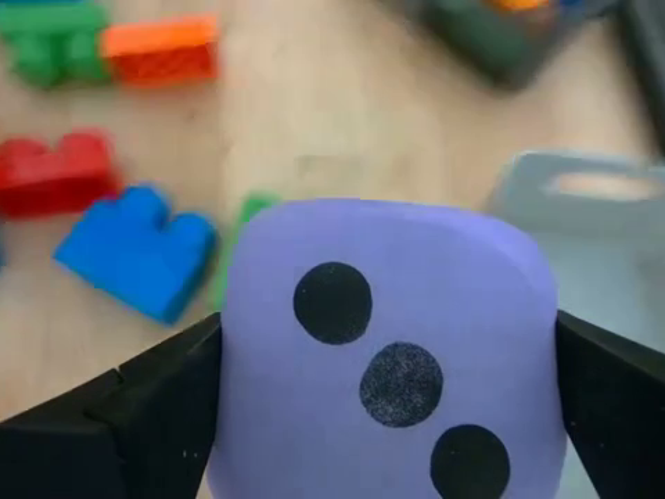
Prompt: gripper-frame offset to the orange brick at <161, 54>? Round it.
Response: left by 12 centimetres, up by 7 centimetres and forward by 19 centimetres

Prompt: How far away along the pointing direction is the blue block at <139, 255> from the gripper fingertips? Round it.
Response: 11 centimetres

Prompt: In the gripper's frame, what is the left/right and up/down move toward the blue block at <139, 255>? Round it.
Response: left by 11 centimetres and down by 2 centimetres

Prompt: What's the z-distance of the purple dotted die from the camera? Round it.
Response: 10 centimetres

